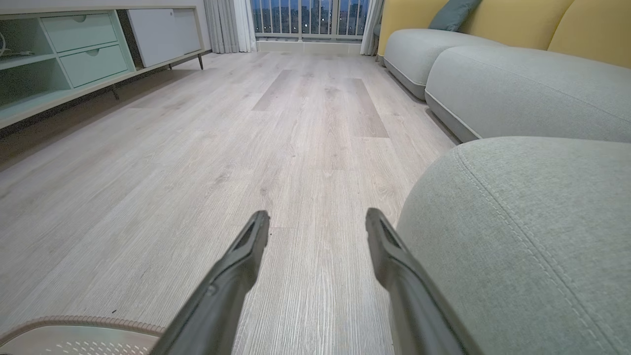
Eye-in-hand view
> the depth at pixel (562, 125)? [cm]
57.8
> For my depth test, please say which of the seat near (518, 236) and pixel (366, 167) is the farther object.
pixel (366, 167)
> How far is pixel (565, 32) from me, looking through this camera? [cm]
117.6
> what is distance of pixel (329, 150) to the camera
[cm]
105.4
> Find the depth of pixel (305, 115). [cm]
141.0
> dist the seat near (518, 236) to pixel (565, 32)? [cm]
166.7
